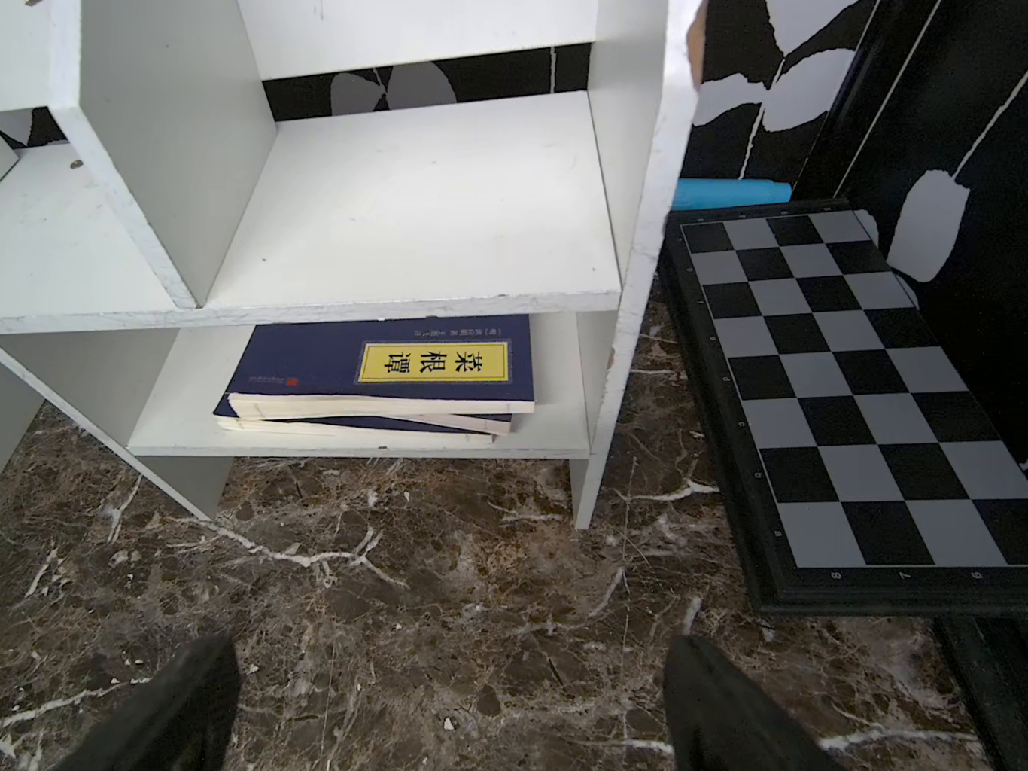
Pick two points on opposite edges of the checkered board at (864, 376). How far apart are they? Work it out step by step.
Actual size ≈ 35.0 cm
Edges: (815, 203), (931, 612)
Size in pixels = √((931 - 815)² + (612 - 203)²) = 425 px
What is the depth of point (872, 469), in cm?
35.3
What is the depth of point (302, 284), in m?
0.23
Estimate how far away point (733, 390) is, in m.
0.40
